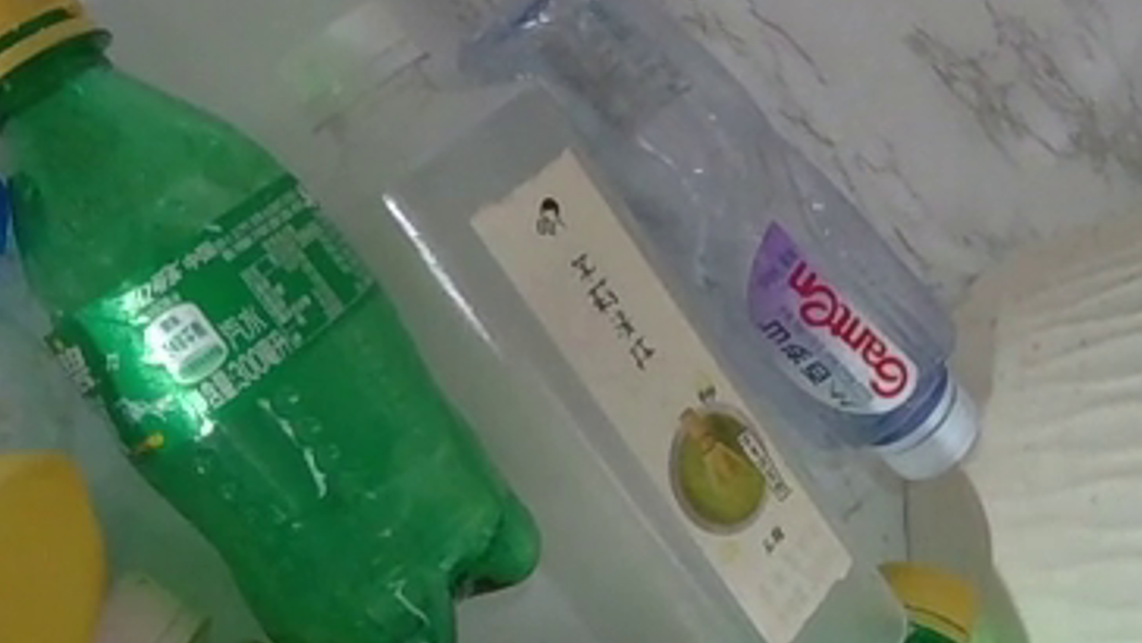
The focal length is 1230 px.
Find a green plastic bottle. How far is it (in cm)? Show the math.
Position in the image: (258, 374)
Edge pixels: (97, 400), (335, 232)
Apparent span = sqrt((335 - 97)^2 + (400 - 232)^2) = 291 px
Actual span: about 5.4 cm
Distance = focal length * actual span / apparent span = 1230 * 5.4 / 291 = 22.8 cm
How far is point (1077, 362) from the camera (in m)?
0.354
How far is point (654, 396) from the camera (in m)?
0.280
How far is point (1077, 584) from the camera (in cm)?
33.0
